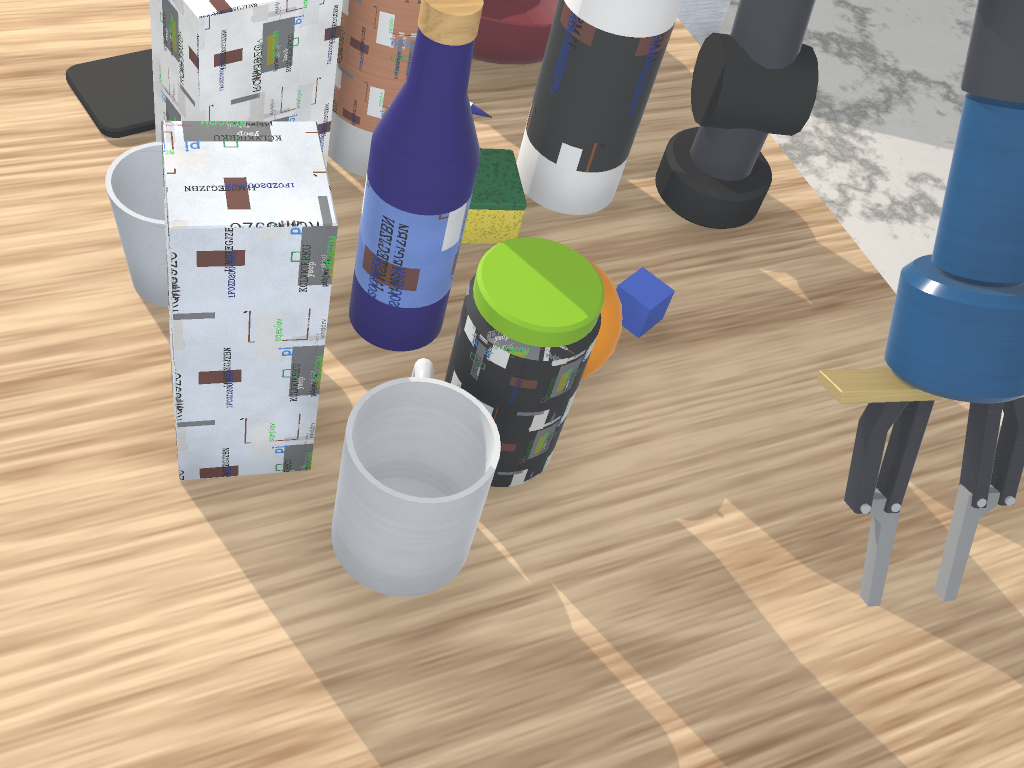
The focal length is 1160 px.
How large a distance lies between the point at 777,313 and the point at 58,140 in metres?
0.503

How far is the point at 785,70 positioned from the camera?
774 mm

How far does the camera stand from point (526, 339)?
1.875 feet

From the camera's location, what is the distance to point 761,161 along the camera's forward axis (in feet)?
2.820

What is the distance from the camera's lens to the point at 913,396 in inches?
20.08

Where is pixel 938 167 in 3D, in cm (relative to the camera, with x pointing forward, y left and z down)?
(202.2, -74.2, -37.6)

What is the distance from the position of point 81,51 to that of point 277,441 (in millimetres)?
393

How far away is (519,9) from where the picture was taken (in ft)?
3.211

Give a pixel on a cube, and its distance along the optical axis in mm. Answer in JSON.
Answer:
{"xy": [643, 301], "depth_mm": 752}

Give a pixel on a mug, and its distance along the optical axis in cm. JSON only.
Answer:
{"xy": [417, 459], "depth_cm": 64.4}

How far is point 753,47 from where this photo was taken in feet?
2.515

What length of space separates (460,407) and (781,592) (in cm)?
21.9

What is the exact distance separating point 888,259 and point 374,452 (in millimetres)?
1400

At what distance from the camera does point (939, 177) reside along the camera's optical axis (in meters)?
2.004

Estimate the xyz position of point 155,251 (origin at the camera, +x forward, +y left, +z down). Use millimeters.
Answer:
(661, 202, -75)

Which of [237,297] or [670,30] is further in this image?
[670,30]

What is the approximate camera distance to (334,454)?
2.176ft

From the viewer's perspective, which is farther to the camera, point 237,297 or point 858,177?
point 858,177

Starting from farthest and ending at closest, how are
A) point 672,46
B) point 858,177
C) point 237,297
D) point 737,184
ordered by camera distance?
point 858,177
point 672,46
point 737,184
point 237,297
